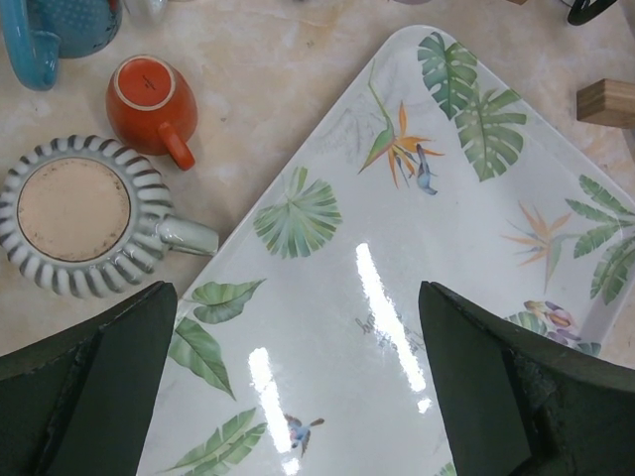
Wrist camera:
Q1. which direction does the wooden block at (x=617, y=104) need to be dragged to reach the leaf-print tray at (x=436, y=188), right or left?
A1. Left.

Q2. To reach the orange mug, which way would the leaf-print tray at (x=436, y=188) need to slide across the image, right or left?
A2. Left.

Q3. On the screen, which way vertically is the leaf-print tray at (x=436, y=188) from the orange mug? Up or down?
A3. Down.

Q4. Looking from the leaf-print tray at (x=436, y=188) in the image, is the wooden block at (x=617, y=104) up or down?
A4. Up.

